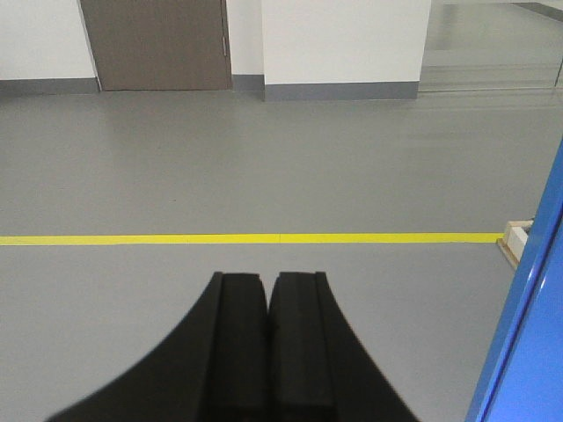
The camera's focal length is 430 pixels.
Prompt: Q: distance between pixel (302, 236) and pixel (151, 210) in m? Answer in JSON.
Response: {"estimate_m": 0.63}

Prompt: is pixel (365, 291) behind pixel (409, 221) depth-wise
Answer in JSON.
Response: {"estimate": false}

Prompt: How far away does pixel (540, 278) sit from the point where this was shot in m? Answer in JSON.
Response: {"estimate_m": 0.64}

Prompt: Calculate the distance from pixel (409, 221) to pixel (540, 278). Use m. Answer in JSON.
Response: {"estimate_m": 1.00}

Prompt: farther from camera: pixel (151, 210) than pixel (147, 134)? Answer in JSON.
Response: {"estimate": false}

